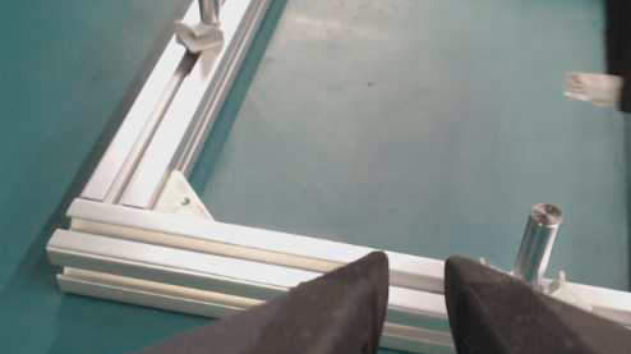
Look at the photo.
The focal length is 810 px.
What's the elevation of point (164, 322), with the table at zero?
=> 0cm
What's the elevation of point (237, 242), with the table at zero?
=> 3cm
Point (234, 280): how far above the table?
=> 3cm
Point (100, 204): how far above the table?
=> 3cm
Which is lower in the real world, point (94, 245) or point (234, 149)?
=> point (234, 149)
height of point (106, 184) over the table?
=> 3cm
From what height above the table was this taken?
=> 30cm
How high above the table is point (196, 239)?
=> 3cm
